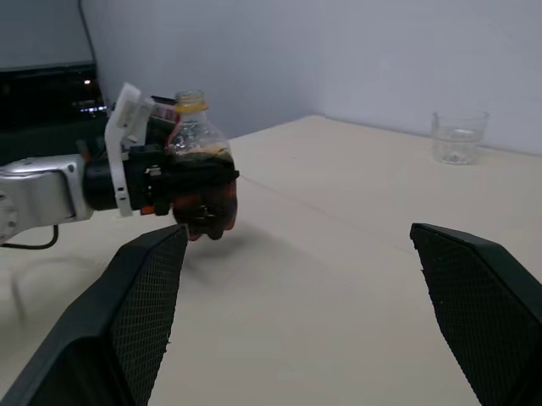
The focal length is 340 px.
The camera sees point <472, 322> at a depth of 2.9 inches.
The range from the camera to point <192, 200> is 12.5 inches.
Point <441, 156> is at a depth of 21.9 inches.
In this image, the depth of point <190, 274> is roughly 13.0 inches.
